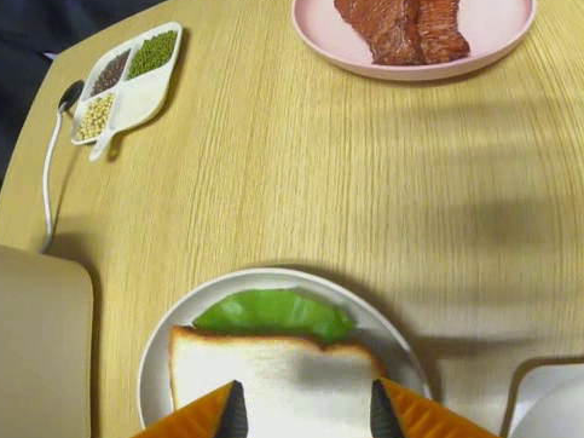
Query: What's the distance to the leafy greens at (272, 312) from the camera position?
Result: 23.6 centimetres.
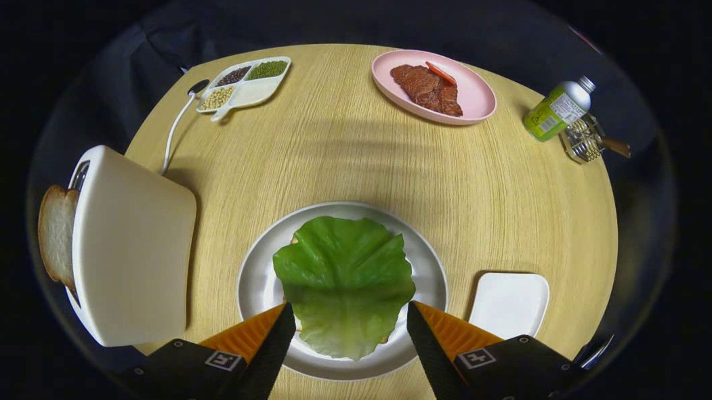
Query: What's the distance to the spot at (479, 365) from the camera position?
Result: 5.1 centimetres.
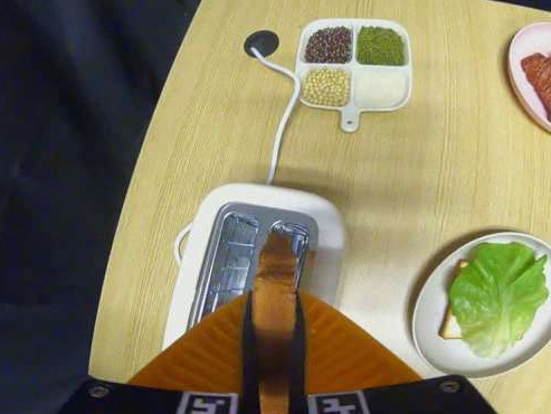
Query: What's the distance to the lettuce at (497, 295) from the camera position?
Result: 34.6 centimetres.
